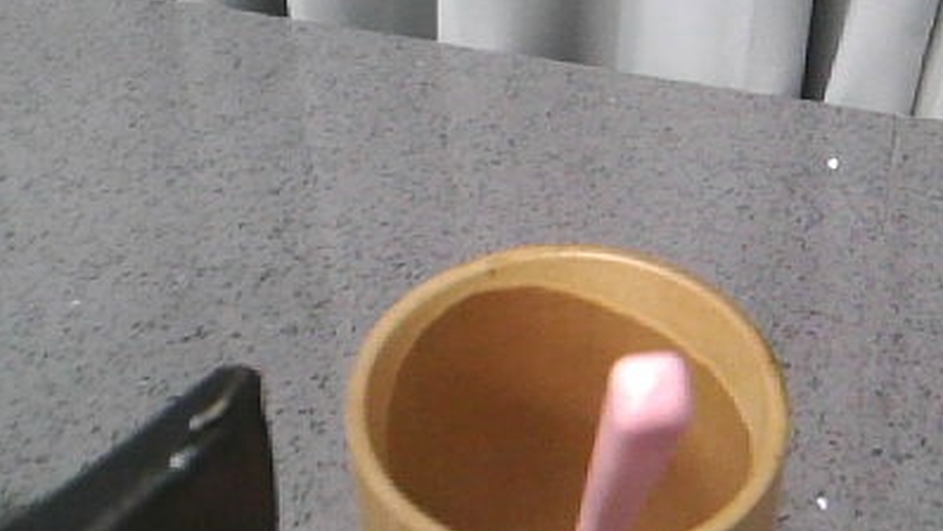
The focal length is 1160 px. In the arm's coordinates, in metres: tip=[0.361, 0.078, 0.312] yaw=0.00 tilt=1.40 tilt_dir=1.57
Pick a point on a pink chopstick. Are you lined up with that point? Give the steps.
Pink chopstick: at (648, 404)
Going straight down, the gripper lands at: (662, 441)
Offset right in the picture ≈ -0.001 m
Offset up in the picture ≈ -0.003 m
Picture right, in the arm's axes = (cos(yaw), sin(yaw)) = (cos(0.00), sin(0.00)) = (1.000, 0.000)
Picture up, in the arm's axes = (-sin(yaw), cos(yaw)) = (0.000, 1.000)
Move = offset right · picture right + offset up · picture up = -0.001 · (1.000, 0.000) + (-0.003) · (0.000, 1.000) = (-0.001, -0.003) m
Goal = tip + move = (0.361, 0.078) + (-0.001, -0.003) = (0.360, 0.075) m
Length of the move = √((-0.001)² + (-0.003)²) = 0.003 m
Lined up (within 0.02 m)? 0.003 < 0.02, so yes
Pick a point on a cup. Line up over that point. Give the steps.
Cup: at (479, 380)
Going straight down, the gripper lands at: (662, 441)
Offset right in the picture ≈ -0.037 m
Offset up in the picture ≈ 0.107 m
Picture right, in the arm's axes = (cos(yaw), sin(yaw)) = (cos(0.00), sin(0.00)) = (1.000, 0.000)
Picture up, in the arm's axes = (-sin(yaw), cos(yaw)) = (0.000, 1.000)
Move = offset right · picture right + offset up · picture up = -0.037 · (1.000, 0.000) + 0.107 · (0.000, 1.000) = (-0.037, 0.107) m
Goal = tip + move = (0.361, 0.078) + (-0.037, 0.107) = (0.324, 0.185) m
Length of the move = √((-0.037)² + 0.107²) = 0.113 m
Lined up already (within 0.02 m)? 0.113 ≥ 0.02, so no
